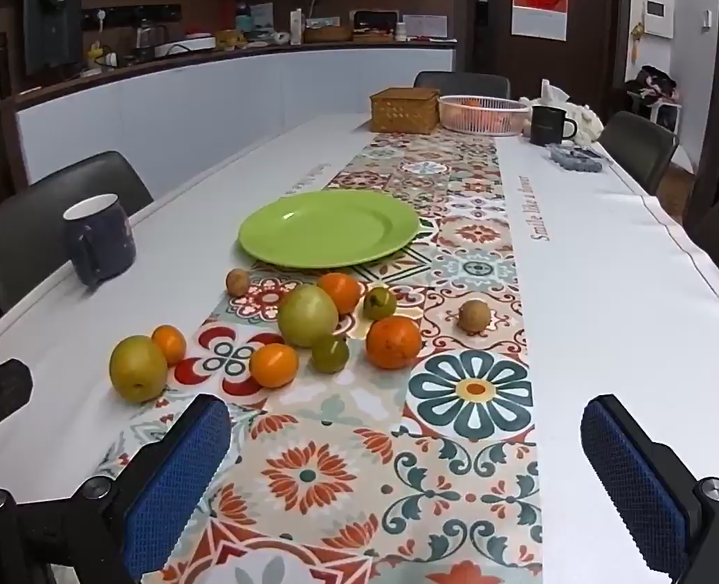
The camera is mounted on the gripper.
sensor-to-point <330, 4> distance (cm) ... 202.4
point <283, 493> → point <650, 463> length (cm) ... 21.7
point <650, 463> camera range (cm) ... 6.9
point <644, 32> ↔ point <337, 486> distance (cm) ... 259.3
point <262, 407> distance from lens (cm) ... 29.8
